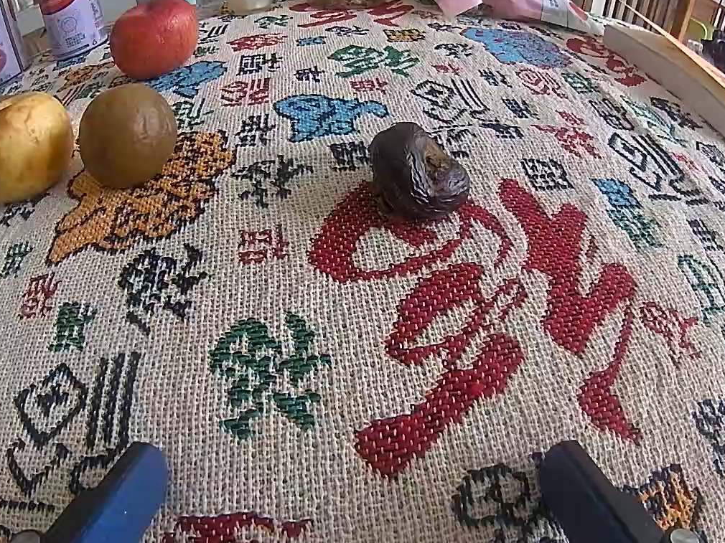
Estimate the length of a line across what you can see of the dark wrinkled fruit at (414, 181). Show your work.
True span ≈ 3.9 cm
Endpoints: (372, 140), (449, 215)
Span in pixels = √((449 − 372)² + (215 − 140)²) = 107 px
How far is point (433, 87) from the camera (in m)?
0.23
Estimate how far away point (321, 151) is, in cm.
18.3
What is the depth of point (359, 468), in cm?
10.8
